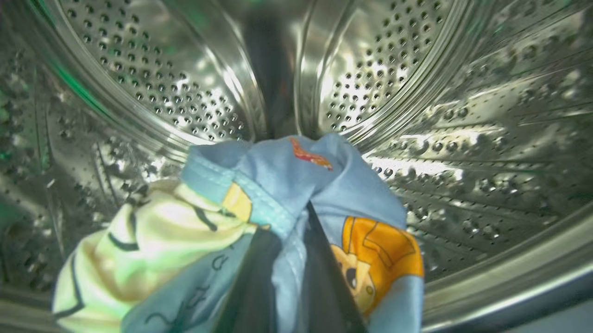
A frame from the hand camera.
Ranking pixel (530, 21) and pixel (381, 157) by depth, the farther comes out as pixel (381, 157).
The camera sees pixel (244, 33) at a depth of 10.5 inches.
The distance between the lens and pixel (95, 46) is 10.3 inches.
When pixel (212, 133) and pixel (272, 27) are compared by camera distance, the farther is pixel (212, 133).
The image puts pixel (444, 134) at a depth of 10.3 inches.
